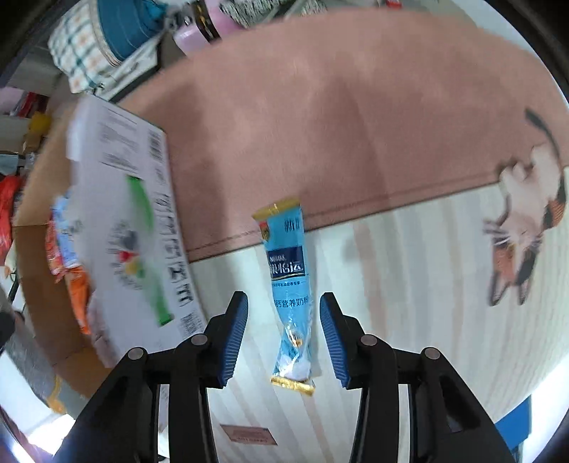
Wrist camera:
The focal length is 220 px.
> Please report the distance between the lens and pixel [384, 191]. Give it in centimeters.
About 15.7 cm
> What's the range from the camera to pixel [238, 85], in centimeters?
About 16.7 cm
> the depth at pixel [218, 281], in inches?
About 7.5 in
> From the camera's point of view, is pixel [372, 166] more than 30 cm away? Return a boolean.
False
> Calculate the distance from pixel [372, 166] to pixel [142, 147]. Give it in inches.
About 7.5 in
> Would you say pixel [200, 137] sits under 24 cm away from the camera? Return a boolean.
True
